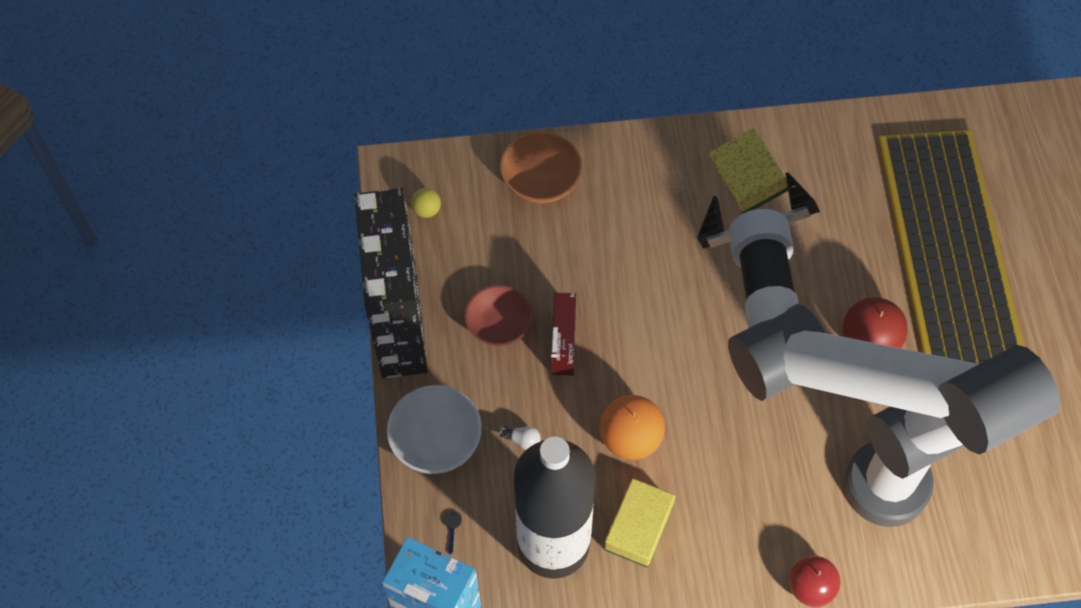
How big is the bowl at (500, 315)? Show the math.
Real size ≈ 8.7 cm
Opposite edges: (465, 315), (532, 315)
Apparent size = 532 − 465 = 67 px
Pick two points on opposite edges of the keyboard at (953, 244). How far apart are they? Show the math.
Real size ≈ 13.2 cm
Opposite edges: (901, 255), (997, 235)
Apparent size = √((997 − 901)² + (255 − 235)²) = 98 px
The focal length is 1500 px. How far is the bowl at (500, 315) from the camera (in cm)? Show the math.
Depth = focal length × real size ÷ apparent size = 1500 × 8.7 ÷ 67 = 194.8 cm
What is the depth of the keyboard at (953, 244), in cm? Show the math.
Depth = focal length × real size ÷ apparent size = 1500 × 13.2 ÷ 98 = 202.0 cm
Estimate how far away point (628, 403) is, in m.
1.832
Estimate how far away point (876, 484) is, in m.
1.795
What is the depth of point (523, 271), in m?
1.995
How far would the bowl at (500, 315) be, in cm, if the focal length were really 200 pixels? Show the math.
Depth = focal length × real size ÷ apparent size = 200 × 8.7 ÷ 67 = 26.0 cm
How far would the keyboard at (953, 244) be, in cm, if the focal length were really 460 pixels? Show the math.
Depth = focal length × real size ÷ apparent size = 460 × 13.2 ÷ 98 = 62.0 cm
